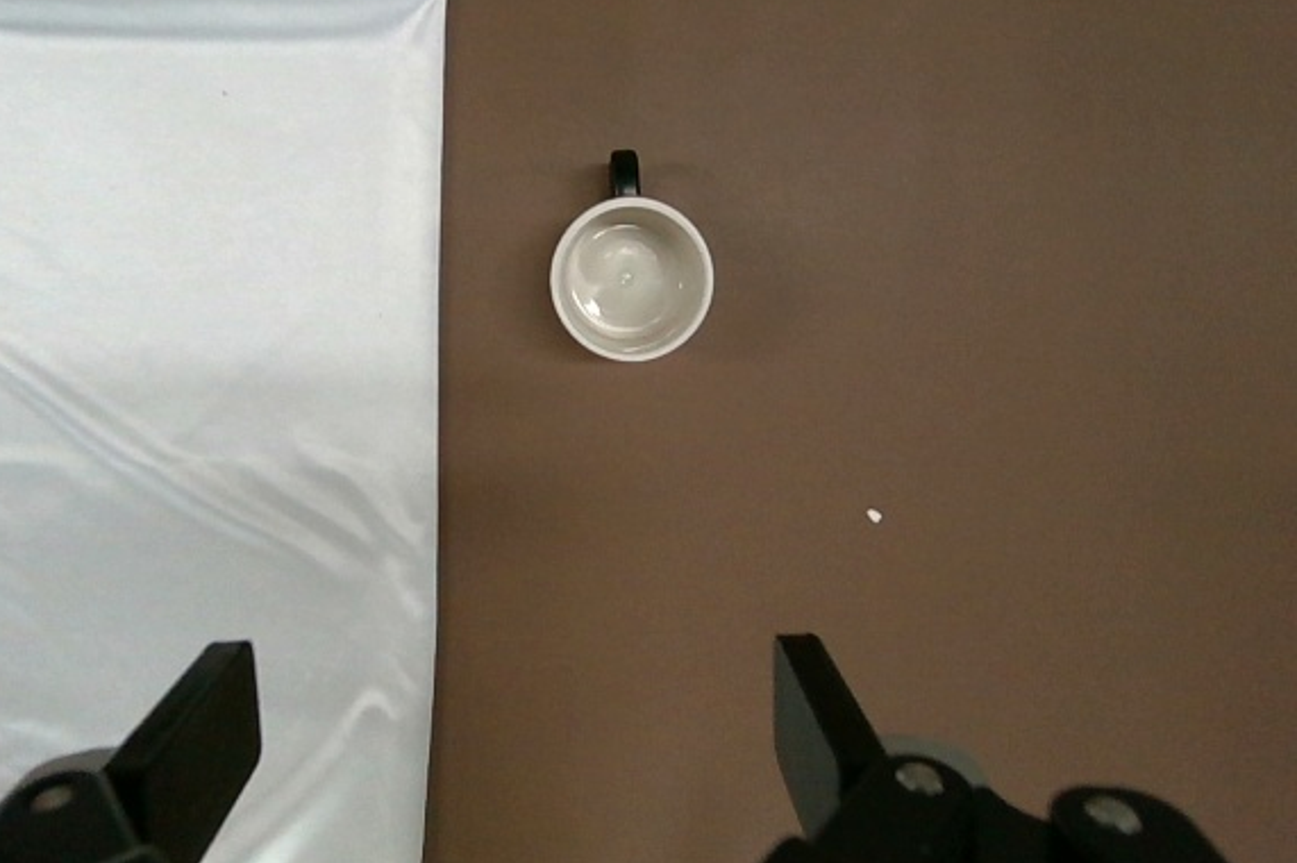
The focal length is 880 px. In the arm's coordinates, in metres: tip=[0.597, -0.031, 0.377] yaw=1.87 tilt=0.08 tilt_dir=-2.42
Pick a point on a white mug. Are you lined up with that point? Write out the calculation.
White mug: pixel (632, 264)
Where the gripper would land: (573, 401)
Error right in the picture ≈ 0.036 m
Error up in the picture ≈ 0.083 m
Picture right, in the arm's axes = (cos(yaw), sin(yaw)) = (cos(1.87), sin(1.87)) = (-0.295, 0.956)
Picture up, in the arm's axes = (-sin(yaw), cos(yaw)) = (-0.956, -0.295)
Move = error right · picture right + error up · picture up = 0.036 · (-0.295, 0.956) + 0.083 · (-0.956, -0.295) = (-0.090, 0.010) m
New position = tip + move = (0.597, -0.031) + (-0.090, 0.010) = (0.507, -0.021) m
Distance to move = √((-0.090)² + 0.010²) = 0.091 m
Lined up (within 0.02 m)? 0.091 ≥ 0.02, so no
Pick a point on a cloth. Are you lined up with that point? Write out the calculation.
Cloth: pixel (157, 521)
Where the gripper would land: (573, 401)
Error right in the picture ≈ -0.252 m
Error up in the picture ≈ -0.069 m
Picture right, in the arm's axes = (cos(yaw), sin(yaw)) = (cos(1.87), sin(1.87)) = (-0.295, 0.956)
Picture up, in the arm's axes = (-sin(yaw), cos(yaw)) = (-0.956, -0.295)
Move = error right · picture right + error up · picture up = -0.252 · (-0.295, 0.956) + (-0.069) · (-0.956, -0.295) = (0.140, -0.221) m
New position = tip + move = (0.597, -0.031) + (0.140, -0.221) = (0.737, -0.252) m
Distance to move = √(0.140² + (-0.221)²) = 0.262 m
Lined up (within 0.02 m)? 0.262 ≥ 0.02, so no
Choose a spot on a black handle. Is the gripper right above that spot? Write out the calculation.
Black handle: pixel (623, 162)
Where the gripper would land: (573, 401)
Error right in the picture ≈ 0.031 m
Error up in the picture ≈ 0.141 m
Picture right, in the arm's axes = (cos(yaw), sin(yaw)) = (cos(1.87), sin(1.87)) = (-0.295, 0.956)
Picture up, in the arm's axes = (-sin(yaw), cos(yaw)) = (-0.956, -0.295)
Move = error right · picture right + error up · picture up = 0.031 · (-0.295, 0.956) + 0.141 · (-0.956, -0.295) = (-0.144, -0.012) m
New position = tip + move = (0.597, -0.031) + (-0.144, -0.012) = (0.453, -0.043) m
Distance to move = √((-0.144)² + (-0.012)²) = 0.144 m
Lined up (within 0.02 m)? 0.144 ≥ 0.02, so no
